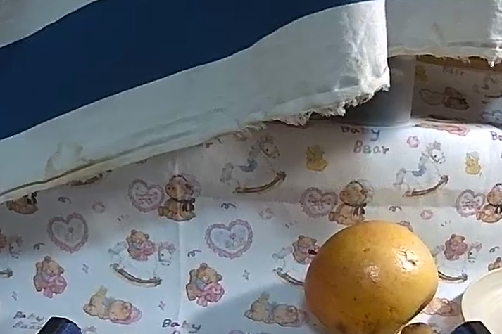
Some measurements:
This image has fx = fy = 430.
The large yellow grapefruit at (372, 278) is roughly eight centimetres across.
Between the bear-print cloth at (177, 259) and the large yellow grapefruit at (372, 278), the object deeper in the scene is the bear-print cloth.
